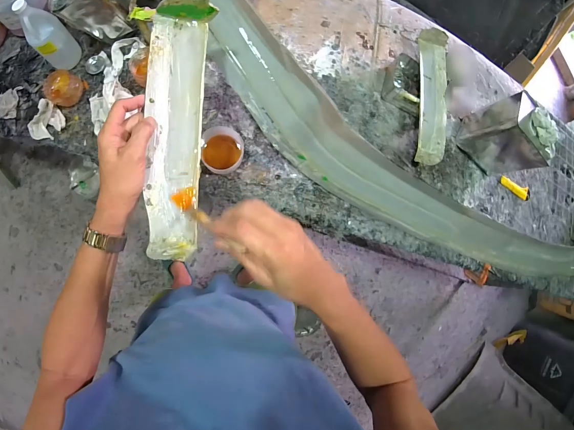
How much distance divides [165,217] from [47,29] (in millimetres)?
521

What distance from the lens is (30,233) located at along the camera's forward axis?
1.243 meters

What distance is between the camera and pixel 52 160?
1.303 m

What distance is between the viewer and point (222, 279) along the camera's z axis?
61.5 cm

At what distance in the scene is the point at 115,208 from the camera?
29.1 cm

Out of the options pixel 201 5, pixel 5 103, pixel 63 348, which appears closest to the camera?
pixel 63 348

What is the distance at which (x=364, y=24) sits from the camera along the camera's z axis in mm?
705

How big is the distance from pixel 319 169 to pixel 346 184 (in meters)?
0.065

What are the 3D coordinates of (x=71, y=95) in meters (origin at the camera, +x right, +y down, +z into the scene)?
(-0.464, -0.264, 0.533)

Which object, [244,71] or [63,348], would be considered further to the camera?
[244,71]

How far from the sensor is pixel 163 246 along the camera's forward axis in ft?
1.081

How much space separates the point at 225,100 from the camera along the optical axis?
640mm

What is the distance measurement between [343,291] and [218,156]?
415 mm

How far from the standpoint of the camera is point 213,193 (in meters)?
0.641

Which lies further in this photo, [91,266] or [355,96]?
[355,96]

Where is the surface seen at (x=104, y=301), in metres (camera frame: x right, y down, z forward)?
(-0.207, 0.105, 0.310)

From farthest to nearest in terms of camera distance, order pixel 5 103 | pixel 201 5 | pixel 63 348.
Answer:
pixel 5 103, pixel 201 5, pixel 63 348

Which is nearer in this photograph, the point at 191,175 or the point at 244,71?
the point at 191,175

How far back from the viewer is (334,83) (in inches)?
27.08

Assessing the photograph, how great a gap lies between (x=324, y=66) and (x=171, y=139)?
1.615ft

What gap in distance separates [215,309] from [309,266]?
0.670 feet

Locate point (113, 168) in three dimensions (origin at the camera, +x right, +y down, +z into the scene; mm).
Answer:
(-175, -47, 284)

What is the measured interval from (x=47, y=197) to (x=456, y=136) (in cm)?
180.0
